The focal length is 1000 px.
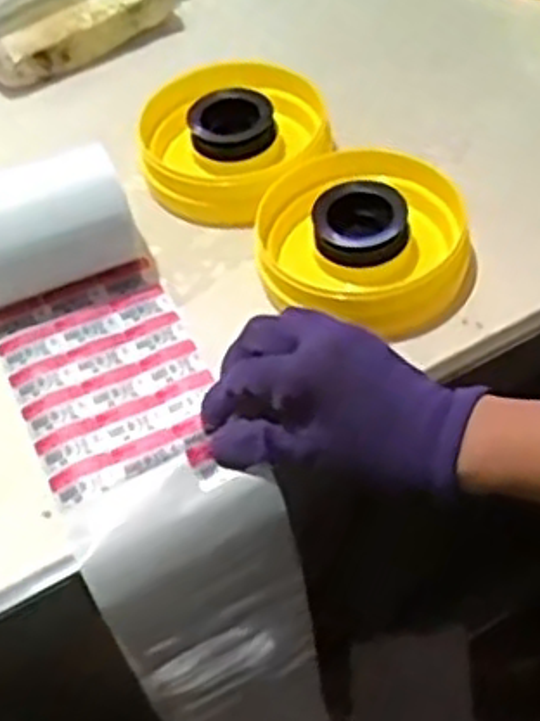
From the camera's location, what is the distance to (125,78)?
774 millimetres

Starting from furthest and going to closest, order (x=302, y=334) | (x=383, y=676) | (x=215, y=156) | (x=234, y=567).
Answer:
(x=383, y=676), (x=215, y=156), (x=234, y=567), (x=302, y=334)

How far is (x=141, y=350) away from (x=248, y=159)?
15.2cm

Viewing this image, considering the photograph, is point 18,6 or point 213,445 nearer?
point 213,445

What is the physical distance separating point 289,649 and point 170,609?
5.48 inches

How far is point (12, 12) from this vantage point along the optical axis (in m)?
0.764

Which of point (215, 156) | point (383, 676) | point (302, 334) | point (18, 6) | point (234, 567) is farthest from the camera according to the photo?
point (383, 676)

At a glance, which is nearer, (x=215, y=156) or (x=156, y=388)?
(x=156, y=388)

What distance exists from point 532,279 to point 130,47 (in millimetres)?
382

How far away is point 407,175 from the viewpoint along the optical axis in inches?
24.73

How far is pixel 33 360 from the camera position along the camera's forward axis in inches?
23.68

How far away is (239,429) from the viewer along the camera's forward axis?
53.9cm

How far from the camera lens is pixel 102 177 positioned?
592 mm

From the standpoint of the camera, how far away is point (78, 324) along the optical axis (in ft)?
2.022

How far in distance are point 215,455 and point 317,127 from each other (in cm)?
26.1

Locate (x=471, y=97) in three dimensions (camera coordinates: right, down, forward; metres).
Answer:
(0.147, -0.192, 0.709)

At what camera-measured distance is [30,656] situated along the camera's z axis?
0.795 m

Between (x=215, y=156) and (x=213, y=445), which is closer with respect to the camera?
(x=213, y=445)

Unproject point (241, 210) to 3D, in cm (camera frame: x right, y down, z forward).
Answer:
(-1.8, -9.8, 64.6)

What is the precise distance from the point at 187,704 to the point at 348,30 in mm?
501

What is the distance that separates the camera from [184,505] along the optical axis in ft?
1.754

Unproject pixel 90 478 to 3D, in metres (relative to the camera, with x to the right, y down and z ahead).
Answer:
(-0.094, 0.062, 0.545)

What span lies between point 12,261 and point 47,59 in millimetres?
240
